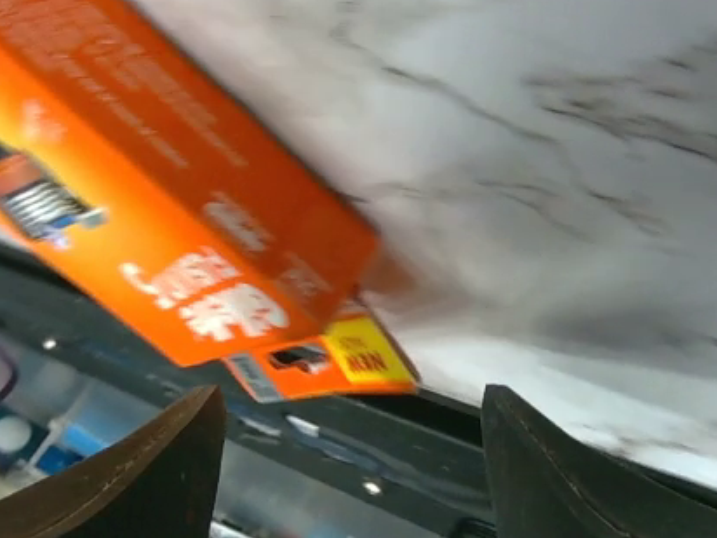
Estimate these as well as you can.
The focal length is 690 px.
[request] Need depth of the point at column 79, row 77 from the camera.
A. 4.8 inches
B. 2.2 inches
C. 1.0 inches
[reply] A. 4.8 inches
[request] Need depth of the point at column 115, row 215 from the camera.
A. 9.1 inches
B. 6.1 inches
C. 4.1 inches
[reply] B. 6.1 inches
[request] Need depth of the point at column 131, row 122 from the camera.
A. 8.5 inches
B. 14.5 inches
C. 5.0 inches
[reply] C. 5.0 inches
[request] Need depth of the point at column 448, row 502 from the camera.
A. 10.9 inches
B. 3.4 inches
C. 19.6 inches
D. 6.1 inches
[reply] A. 10.9 inches
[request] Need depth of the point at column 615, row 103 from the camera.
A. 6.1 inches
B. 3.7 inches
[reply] B. 3.7 inches
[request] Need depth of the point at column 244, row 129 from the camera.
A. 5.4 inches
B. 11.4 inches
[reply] A. 5.4 inches
